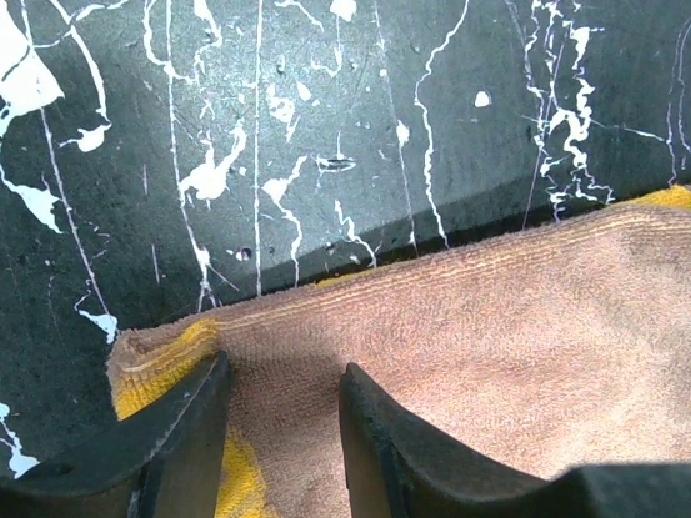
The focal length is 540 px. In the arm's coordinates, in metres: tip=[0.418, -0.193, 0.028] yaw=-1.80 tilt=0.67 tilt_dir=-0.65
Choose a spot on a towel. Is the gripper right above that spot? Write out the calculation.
Towel: at (545, 336)
Going straight down, the gripper lands at: (280, 372)
Gap right in the image ≈ 0.081 m
Gap up in the image ≈ 0.006 m
Image right, in the arm's axes = (cos(yaw), sin(yaw)) = (cos(-1.80), sin(-1.80)) = (-0.227, -0.974)
Image up, in the arm's axes = (-sin(yaw), cos(yaw)) = (0.974, -0.227)
Move = gap right × image right + gap up × image up = 0.081 × (-0.227, -0.974) + 0.006 × (0.974, -0.227) = (-0.013, -0.080) m
Target = tip + move = (0.418, -0.193) + (-0.013, -0.080) = (0.405, -0.273) m
Distance to move = √((-0.013)² + (-0.080)²) = 0.081 m
Lined up (within 0.02 m)? 0.081 ≥ 0.02, so no
